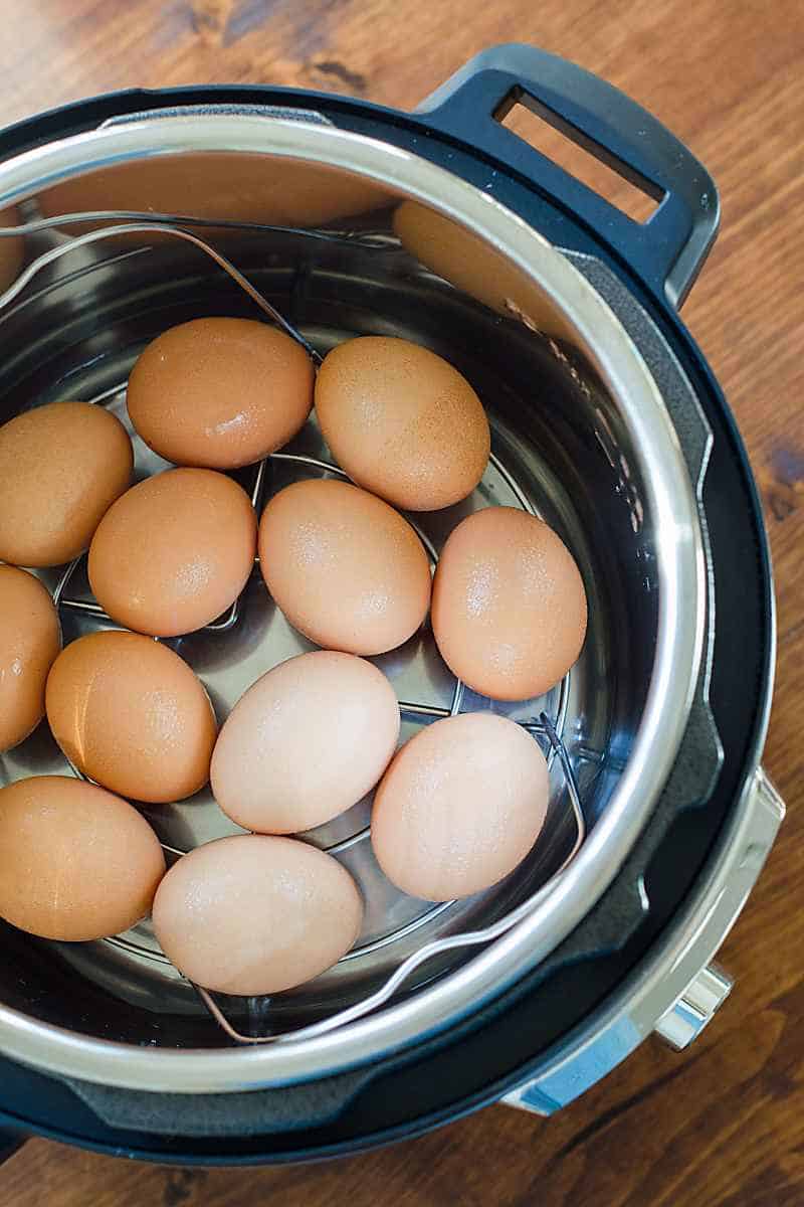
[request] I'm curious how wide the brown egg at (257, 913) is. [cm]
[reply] 4.5 cm
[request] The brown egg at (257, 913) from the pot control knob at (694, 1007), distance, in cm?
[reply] 12.6 cm
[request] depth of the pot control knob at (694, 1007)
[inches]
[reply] 17.6 in
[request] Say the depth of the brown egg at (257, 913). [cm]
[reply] 45.8 cm
